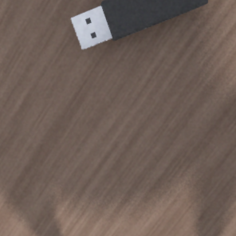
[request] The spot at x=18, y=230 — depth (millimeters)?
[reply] approximately 132 mm
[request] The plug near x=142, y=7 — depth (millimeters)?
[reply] approximately 114 mm
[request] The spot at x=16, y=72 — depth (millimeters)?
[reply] approximately 121 mm
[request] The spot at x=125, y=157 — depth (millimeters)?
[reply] approximately 132 mm
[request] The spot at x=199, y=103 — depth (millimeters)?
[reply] approximately 131 mm
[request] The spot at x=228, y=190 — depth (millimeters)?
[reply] approximately 139 mm
